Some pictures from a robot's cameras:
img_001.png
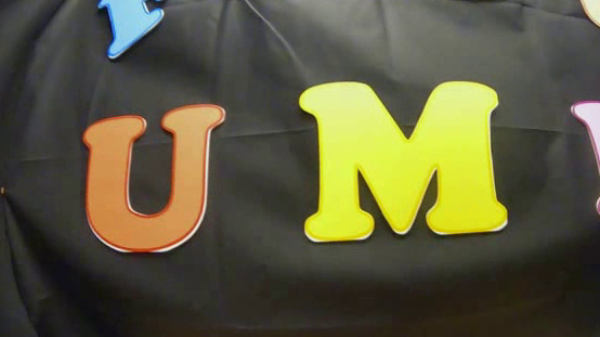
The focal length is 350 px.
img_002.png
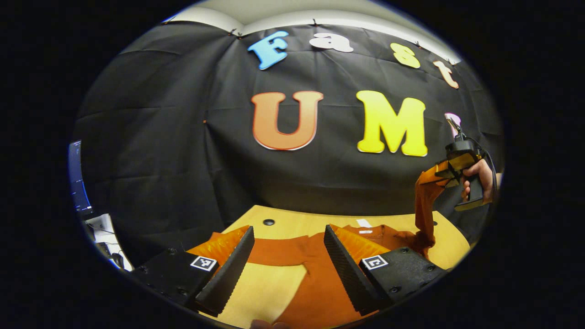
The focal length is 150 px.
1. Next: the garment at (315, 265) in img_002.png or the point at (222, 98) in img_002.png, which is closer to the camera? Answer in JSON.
{"result": "garment at (315, 265) in img_002.png"}
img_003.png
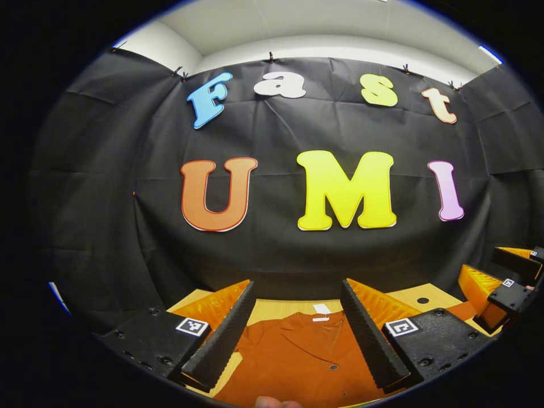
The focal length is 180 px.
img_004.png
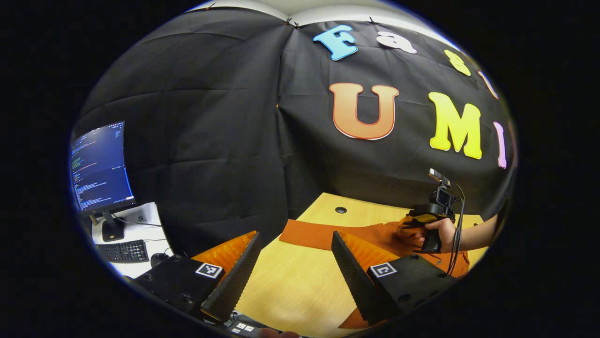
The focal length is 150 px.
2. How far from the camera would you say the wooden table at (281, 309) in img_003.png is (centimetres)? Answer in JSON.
{"result_cm": 56.3}
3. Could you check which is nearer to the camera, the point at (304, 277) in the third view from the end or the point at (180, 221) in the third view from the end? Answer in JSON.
{"result": "point at (304, 277) in the third view from the end"}
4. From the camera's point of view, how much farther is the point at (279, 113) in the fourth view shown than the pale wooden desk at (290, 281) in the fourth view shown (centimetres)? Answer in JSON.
{"result_cm": 42.3}
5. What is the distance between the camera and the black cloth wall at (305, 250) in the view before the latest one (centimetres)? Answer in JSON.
{"result_cm": 56.7}
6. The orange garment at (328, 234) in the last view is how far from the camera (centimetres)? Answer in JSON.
{"result_cm": 44.0}
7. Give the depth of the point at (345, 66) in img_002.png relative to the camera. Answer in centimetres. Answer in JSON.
{"result_cm": 46.8}
